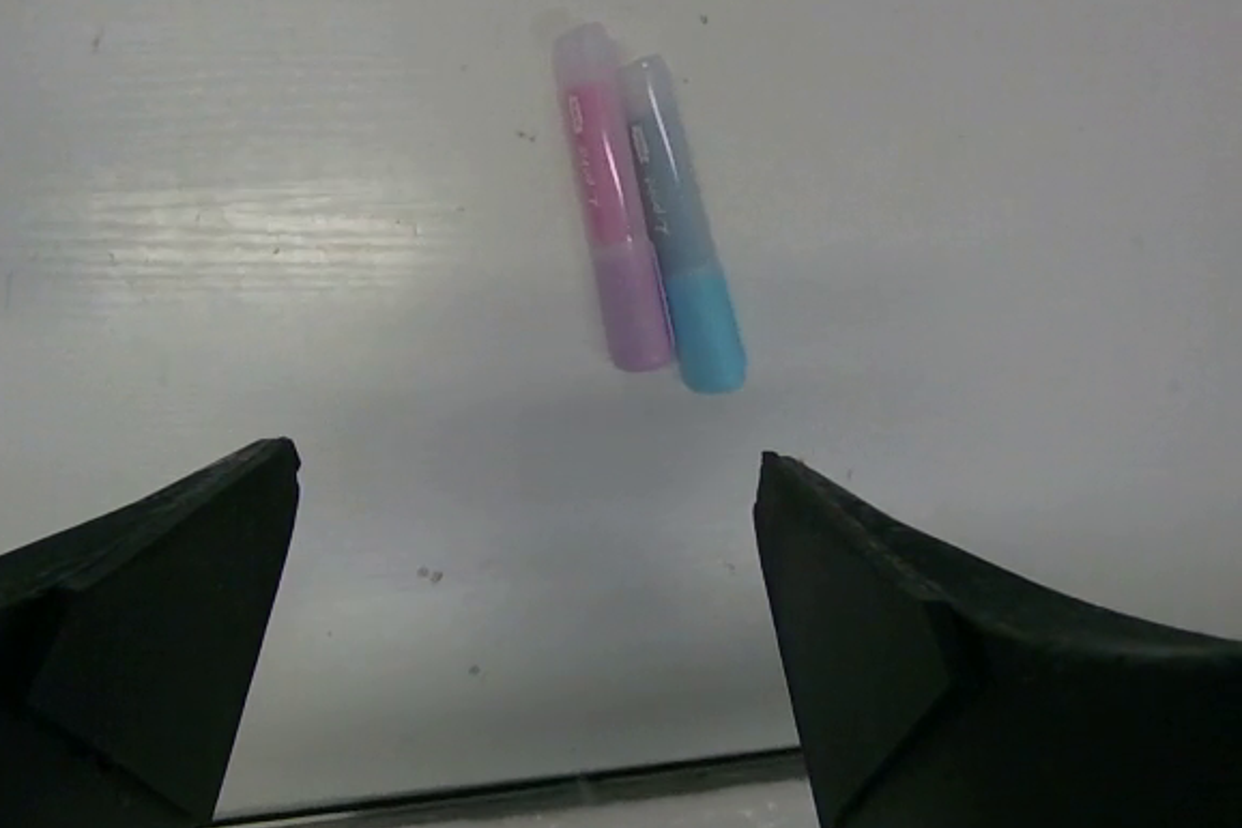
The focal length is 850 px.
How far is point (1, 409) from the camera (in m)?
0.277
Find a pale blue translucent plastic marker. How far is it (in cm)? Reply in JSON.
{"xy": [710, 345], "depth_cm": 29.3}
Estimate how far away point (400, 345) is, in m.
0.294
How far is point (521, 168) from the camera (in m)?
0.294
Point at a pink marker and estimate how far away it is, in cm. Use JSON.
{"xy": [585, 54], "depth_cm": 28.5}
